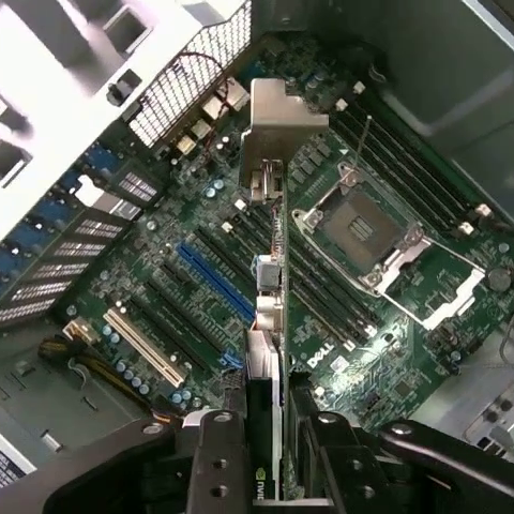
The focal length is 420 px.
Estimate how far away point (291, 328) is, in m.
0.360
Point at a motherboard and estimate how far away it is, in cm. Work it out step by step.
Position in the image: (401, 283)
Edge pixels: (169, 401), (423, 143)
Span in the image = √((423 − 169)² + (401 − 143)²) = 362 px
Actual span ≈ 30.8 cm
Depth = focal length × actual span ÷ span in the image = 420 × 30.8 ÷ 362 = 35.7 cm
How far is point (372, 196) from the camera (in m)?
0.357
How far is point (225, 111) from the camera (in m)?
0.330
